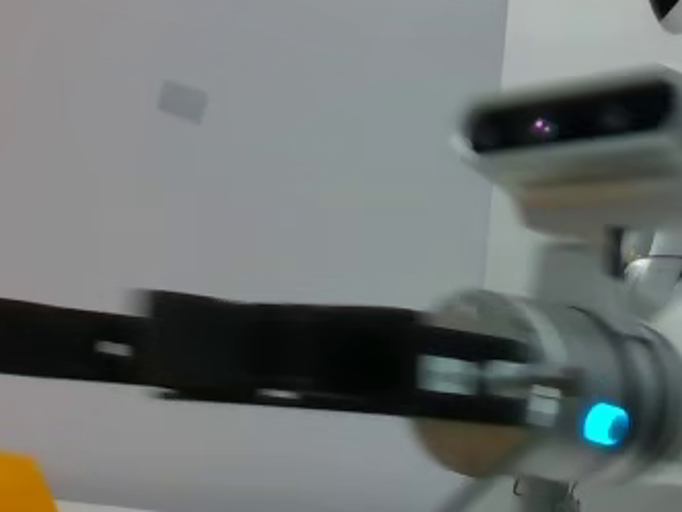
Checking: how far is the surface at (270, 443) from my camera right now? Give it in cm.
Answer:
82.3
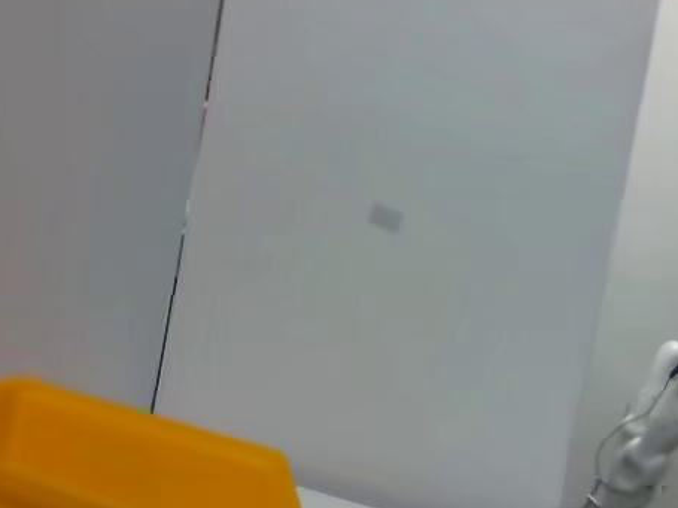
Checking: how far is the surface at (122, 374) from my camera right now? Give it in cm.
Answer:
84.8
